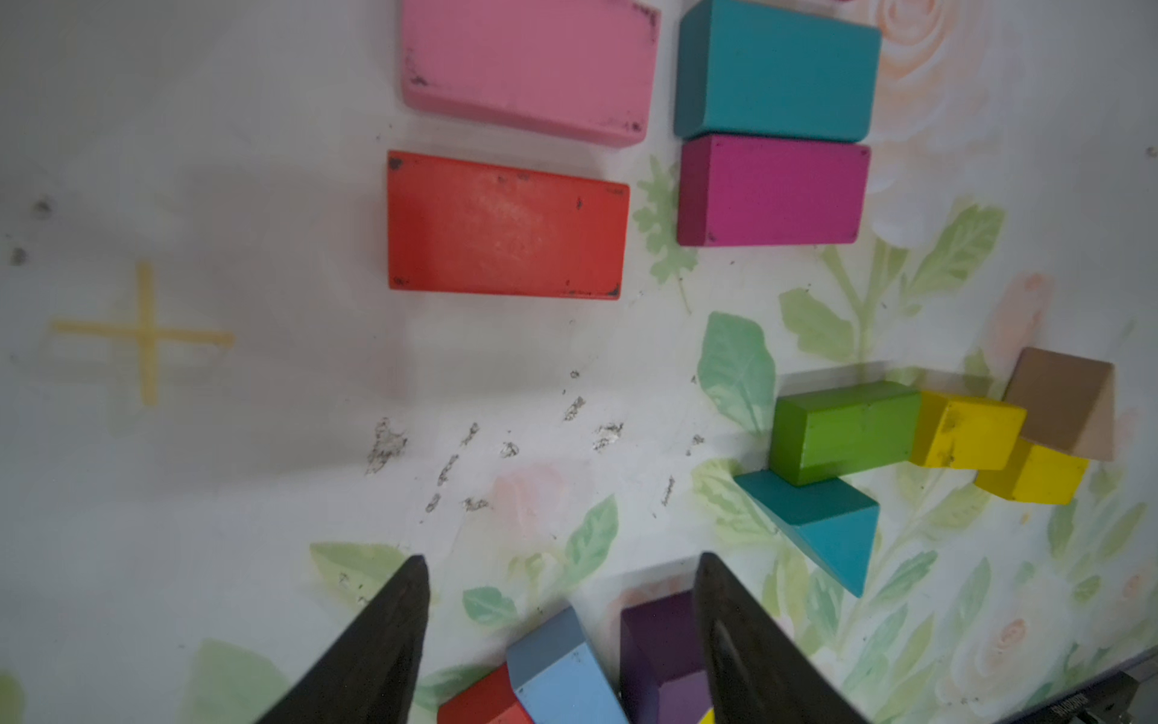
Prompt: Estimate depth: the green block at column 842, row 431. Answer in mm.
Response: The depth is 155 mm.

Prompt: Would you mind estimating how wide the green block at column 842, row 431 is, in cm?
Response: Looks like 3.2 cm.

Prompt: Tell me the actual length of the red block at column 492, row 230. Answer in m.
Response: About 0.060 m.

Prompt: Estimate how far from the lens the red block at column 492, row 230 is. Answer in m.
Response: 0.102 m or so.

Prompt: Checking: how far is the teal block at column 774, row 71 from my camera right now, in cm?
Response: 11.4 cm or so.

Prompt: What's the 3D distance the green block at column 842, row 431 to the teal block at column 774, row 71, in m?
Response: My estimate is 0.120 m.

